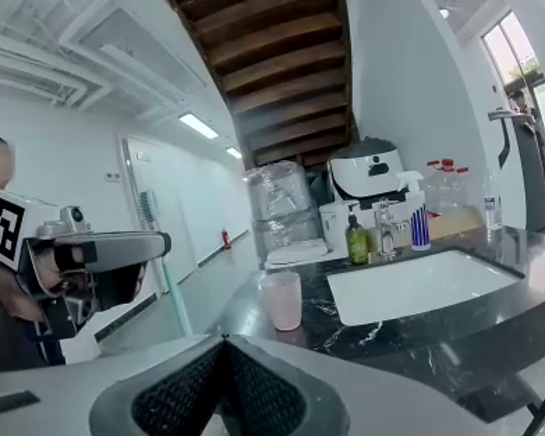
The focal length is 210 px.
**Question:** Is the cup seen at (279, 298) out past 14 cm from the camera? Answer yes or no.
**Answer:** yes

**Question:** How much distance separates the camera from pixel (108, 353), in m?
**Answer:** 1.152 m.

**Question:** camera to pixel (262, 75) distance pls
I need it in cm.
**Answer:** Roughly 173.1 cm from the viewpoint.

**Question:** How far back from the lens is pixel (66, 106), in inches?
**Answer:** 50.8 in.

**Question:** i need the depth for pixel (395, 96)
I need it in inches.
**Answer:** 55.6 in.

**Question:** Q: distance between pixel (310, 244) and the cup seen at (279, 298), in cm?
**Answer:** 108.5 cm

